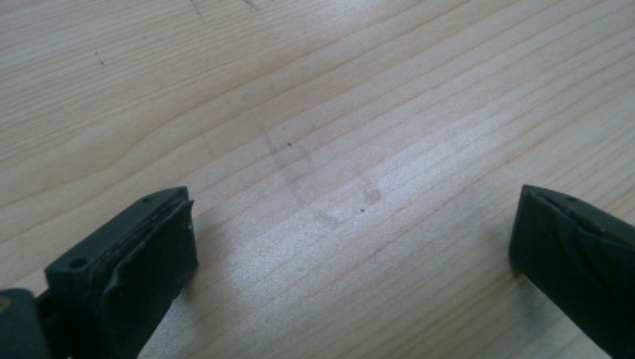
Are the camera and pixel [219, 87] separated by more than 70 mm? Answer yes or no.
yes
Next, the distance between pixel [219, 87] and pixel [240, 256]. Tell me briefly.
63 mm or so.
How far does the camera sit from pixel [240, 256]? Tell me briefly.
About 98 mm.
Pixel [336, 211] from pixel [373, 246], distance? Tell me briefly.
Straight line: 16 mm.
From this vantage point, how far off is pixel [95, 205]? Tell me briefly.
Maybe 104 mm.
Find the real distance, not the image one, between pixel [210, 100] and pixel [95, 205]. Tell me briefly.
Around 52 mm.
